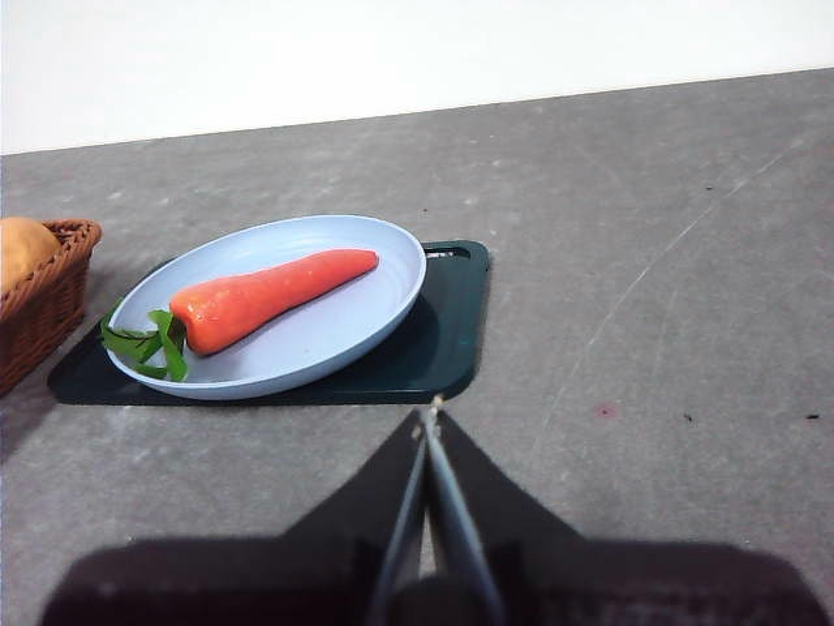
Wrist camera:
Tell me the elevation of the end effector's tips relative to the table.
~11.9 cm.
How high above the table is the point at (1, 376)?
~1.9 cm.
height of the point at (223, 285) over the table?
~4.5 cm.
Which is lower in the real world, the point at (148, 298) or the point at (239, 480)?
The point at (239, 480).
